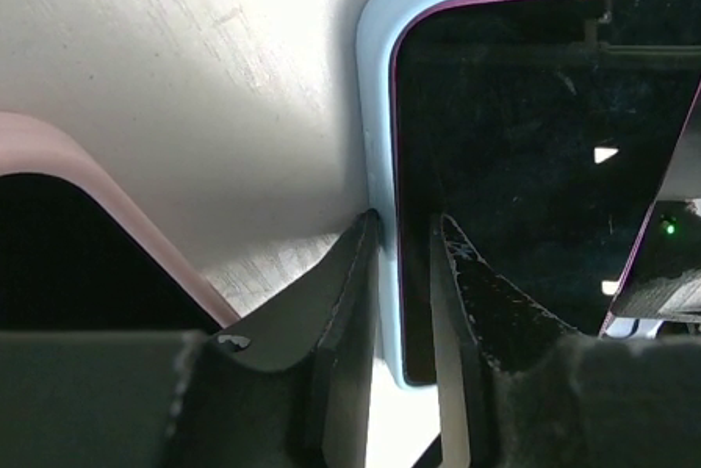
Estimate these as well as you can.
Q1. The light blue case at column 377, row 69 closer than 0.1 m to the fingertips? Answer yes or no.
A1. yes

